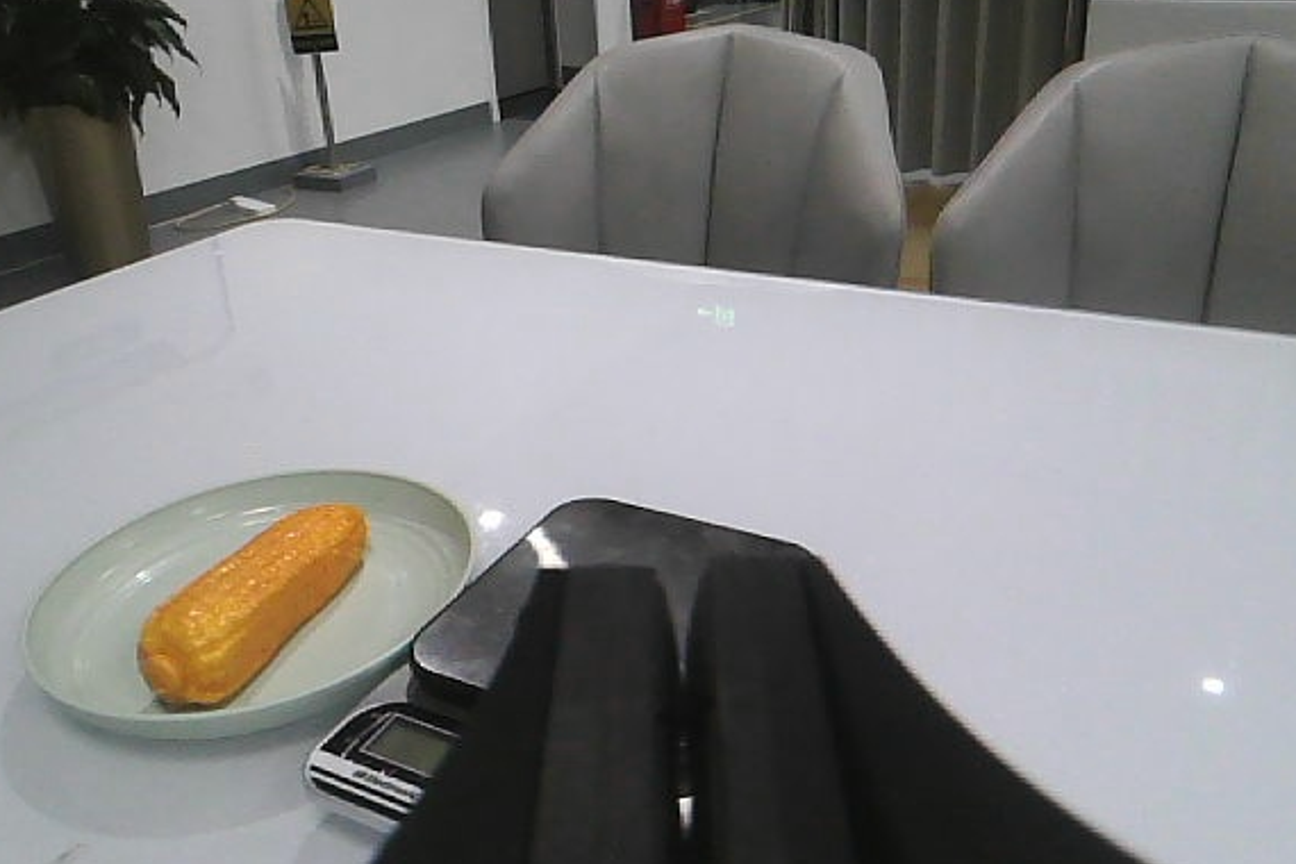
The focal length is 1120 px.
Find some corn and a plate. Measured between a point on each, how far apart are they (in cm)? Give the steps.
Corn: pixel (219, 630), depth ≈ 46.3 cm
Plate: pixel (87, 617), depth ≈ 52.2 cm
Difference in the image plane ≈ 8.4 cm
Depth difference = 52.2 - 46.3 = 5.9 cm
Total distance = √(difference in the image plane² + depth difference²) = √(8.4² + 5.9²) = 10.3 cm
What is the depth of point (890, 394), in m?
0.74
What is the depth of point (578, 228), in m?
1.31
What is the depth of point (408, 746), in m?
0.42
